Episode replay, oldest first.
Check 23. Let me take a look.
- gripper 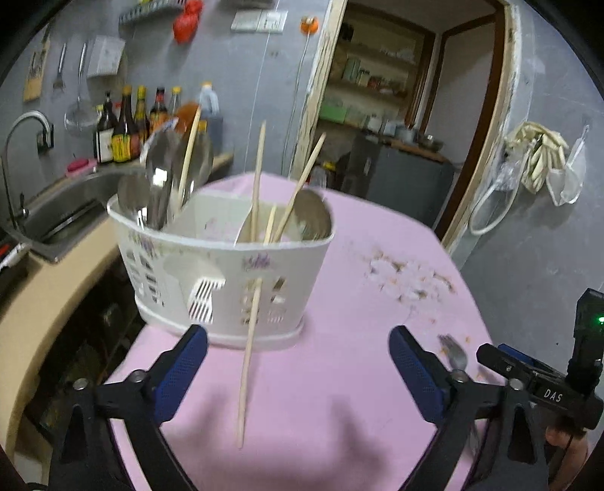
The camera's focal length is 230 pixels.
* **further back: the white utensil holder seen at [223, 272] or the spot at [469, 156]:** The spot at [469, 156]
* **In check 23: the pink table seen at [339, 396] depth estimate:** 18.8cm
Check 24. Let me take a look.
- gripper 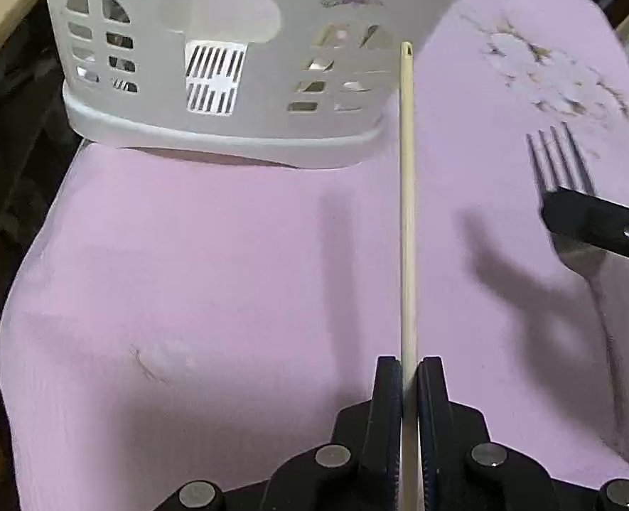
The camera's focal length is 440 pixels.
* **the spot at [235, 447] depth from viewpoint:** 16.1cm
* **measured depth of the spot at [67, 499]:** 13.6cm
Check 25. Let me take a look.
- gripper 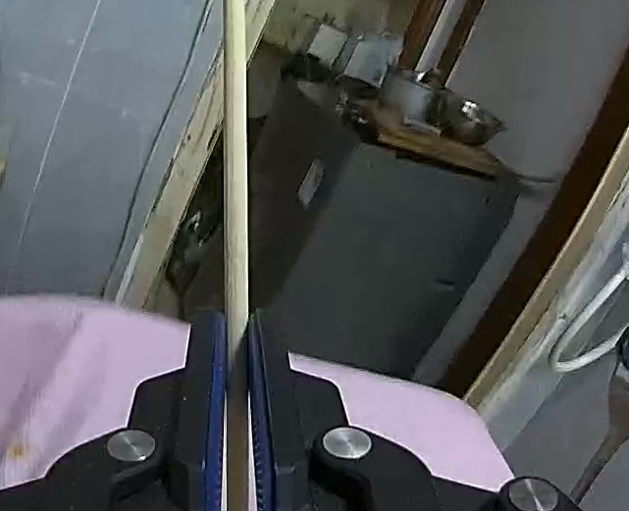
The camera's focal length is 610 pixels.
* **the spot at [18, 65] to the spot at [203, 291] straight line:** 120.1cm
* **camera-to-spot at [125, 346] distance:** 47.3cm
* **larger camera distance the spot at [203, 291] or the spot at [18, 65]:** The spot at [203, 291]
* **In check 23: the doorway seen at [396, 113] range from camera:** 162.1cm
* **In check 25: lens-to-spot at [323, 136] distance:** 132.4cm
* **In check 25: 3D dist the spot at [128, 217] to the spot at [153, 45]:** 23.4cm
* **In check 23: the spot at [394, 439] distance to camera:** 15.3cm
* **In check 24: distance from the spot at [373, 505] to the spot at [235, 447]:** 10.6cm
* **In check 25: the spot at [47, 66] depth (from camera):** 64.9cm
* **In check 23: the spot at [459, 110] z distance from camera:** 93.8cm
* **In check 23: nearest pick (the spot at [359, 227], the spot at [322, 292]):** The spot at [322, 292]
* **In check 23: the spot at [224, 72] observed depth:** 53.5cm
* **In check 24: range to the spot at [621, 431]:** 20.1cm
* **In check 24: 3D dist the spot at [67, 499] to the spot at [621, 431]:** 29.4cm
